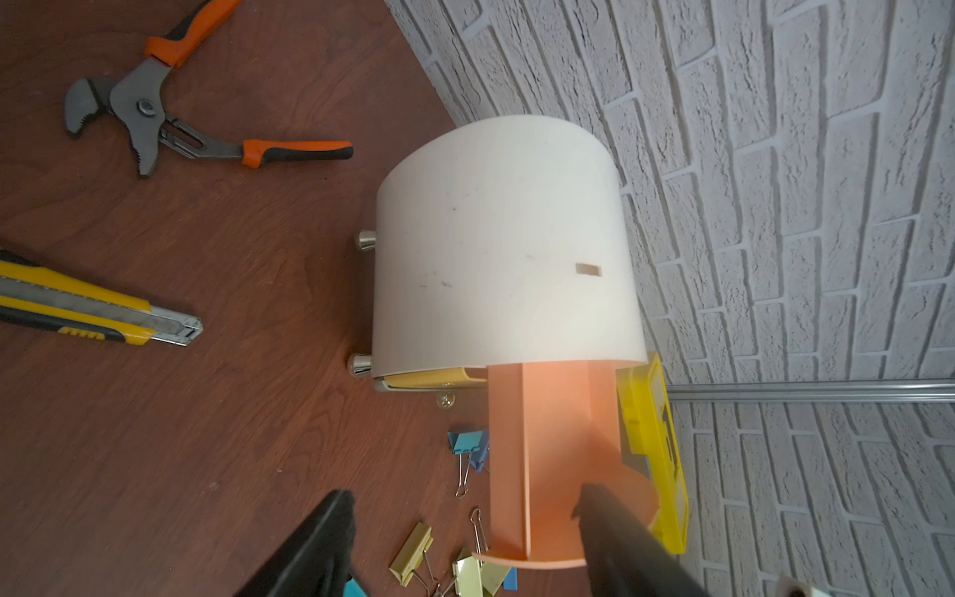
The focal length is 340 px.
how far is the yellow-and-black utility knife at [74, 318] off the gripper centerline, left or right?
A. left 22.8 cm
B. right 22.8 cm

A

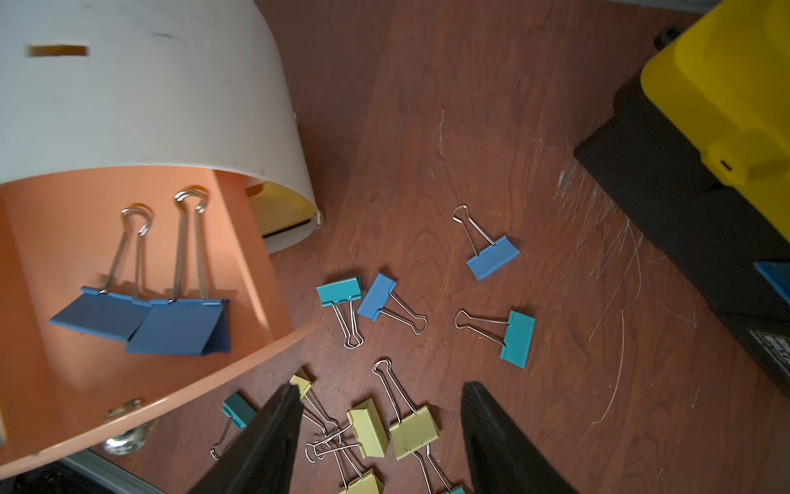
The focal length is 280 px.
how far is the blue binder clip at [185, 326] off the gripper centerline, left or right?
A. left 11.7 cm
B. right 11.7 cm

A

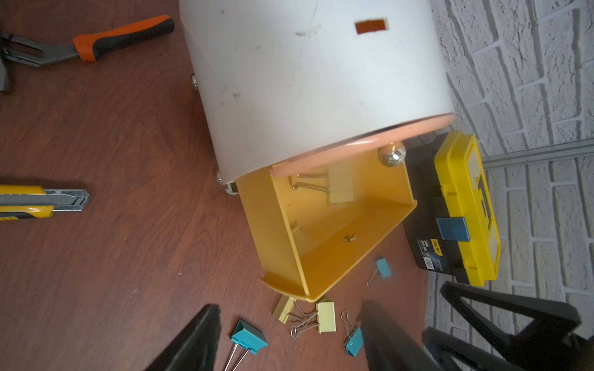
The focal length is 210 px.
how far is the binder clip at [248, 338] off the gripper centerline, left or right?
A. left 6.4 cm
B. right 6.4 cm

A

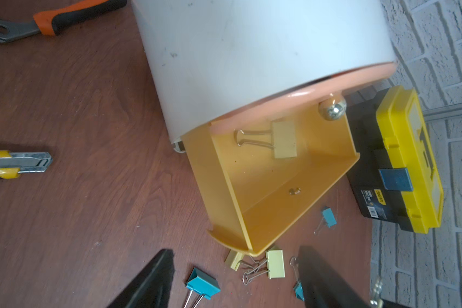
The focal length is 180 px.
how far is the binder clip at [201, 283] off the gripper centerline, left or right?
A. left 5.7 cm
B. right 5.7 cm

A

